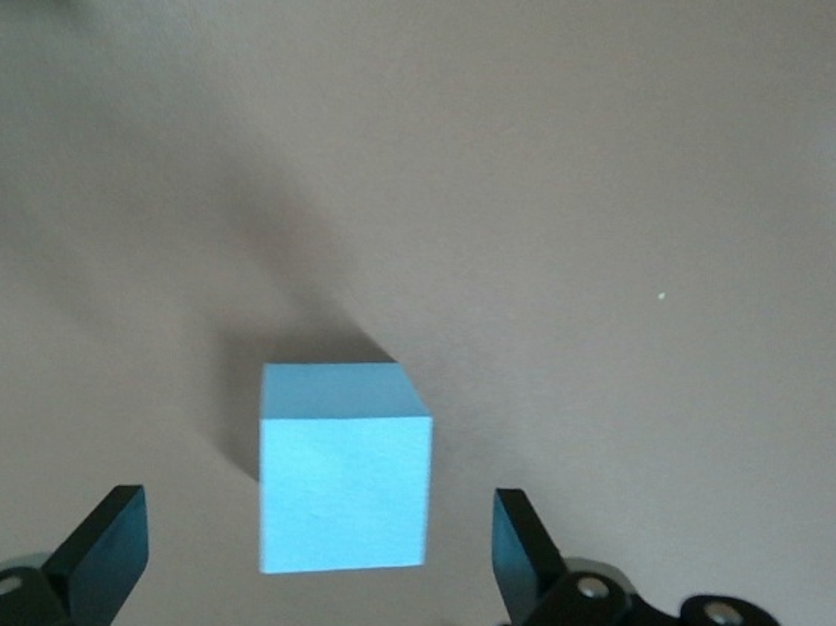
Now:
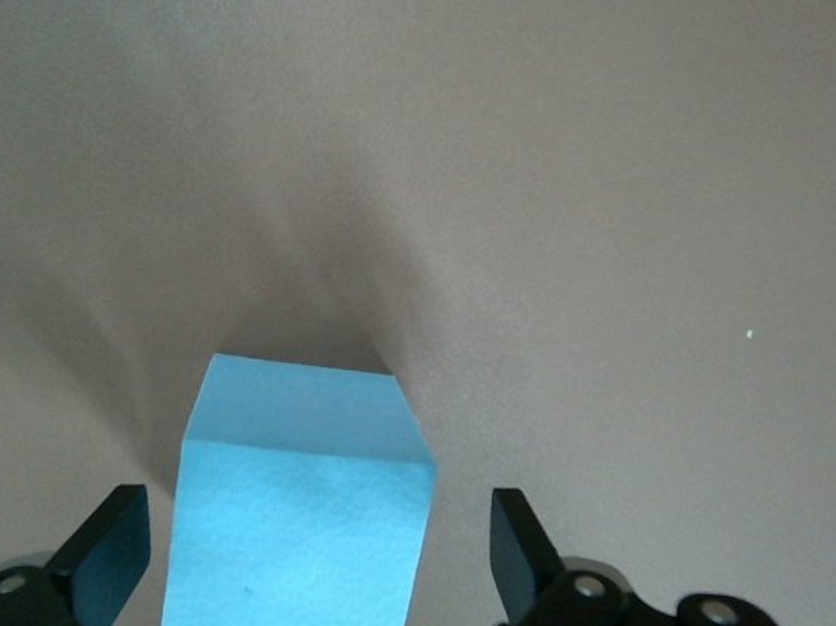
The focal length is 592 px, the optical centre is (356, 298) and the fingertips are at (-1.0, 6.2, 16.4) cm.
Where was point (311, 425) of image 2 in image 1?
[341, 401]
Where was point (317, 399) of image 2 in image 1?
[343, 384]
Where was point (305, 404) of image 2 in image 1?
[335, 388]
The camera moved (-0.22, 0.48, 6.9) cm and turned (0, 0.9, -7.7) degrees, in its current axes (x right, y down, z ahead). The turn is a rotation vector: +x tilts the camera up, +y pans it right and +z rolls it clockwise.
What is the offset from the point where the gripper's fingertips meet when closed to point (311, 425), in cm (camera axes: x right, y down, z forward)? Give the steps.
Match in image 1: (341, 401)
Lens distortion: small, but there's too little parallax to triangulate reliably
Depth: about 14.7 cm
Right of the camera = (x - centre x) * depth / focal length = (311 - 356) * 14.7 / 592 = -1.1 cm
Down from the camera = (y - centre y) * depth / focal length = (425 - 298) * 14.7 / 592 = 3.2 cm
From the fingertips = (right, down, depth) - fingertips = (-1.1, 3.2, 14.7) - (-1.0, 6.2, 16.4) = (-0.1, -3.0, -1.7) cm
Between the fingers? no
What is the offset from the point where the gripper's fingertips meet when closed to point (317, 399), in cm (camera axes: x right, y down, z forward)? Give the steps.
Match in image 1: (343, 384)
Lens distortion: small
Without the rotation = (343, 384) rotated by (0, -0.9, 7.7) degrees = (322, 381)
Parallax in y = 381 - 399 = -18 px
Pixels from centre = 381 - 298 = 83 px
Depth = (focal length * move down - pixels from centre * move ahead) / parallax = (592 * 0.48 - 83 * 6.9) / (-18) = (284.16 - 572.7) / (-18) = -288.54 / (-18) = 16.0 cm
Right of the camera = (x - centre x) * depth / focal length = (317 - 356) * 16.0 / 592 = -1.1 cm
Down from the camera = (y - centre y) * depth / focal length = (399 - 298) * 16.0 / 592 = 2.7 cm
From the fingertips = (right, down, depth) - fingertips = (-1.1, 2.7, 16.0) - (-1.0, 6.2, 16.4) = (-0.1, -3.5, -0.4) cm
Between the fingers? no
